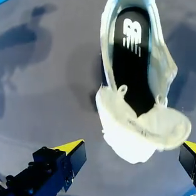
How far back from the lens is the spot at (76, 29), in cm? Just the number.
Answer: 22.5
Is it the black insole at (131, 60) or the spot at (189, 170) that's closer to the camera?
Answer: spot at (189, 170)
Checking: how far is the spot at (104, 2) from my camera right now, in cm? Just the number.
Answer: 20.7
